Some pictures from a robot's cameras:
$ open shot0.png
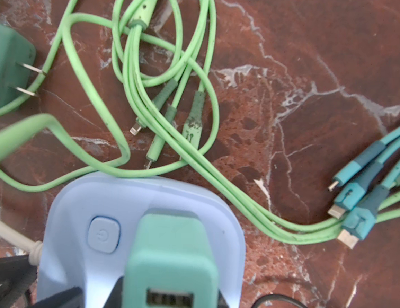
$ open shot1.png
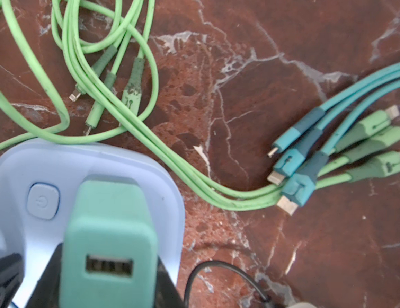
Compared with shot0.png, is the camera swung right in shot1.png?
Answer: yes
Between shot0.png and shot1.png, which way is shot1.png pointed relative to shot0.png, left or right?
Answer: right
